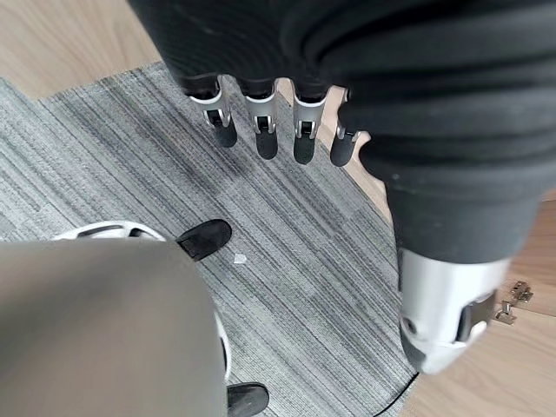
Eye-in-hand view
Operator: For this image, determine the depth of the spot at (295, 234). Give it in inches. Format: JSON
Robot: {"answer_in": 24.7}
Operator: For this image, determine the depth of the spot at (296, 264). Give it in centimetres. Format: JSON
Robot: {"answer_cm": 62.5}
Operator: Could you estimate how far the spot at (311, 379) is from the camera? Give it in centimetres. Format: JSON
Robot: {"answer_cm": 62.6}
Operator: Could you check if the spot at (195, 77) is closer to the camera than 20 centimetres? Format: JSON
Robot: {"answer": true}
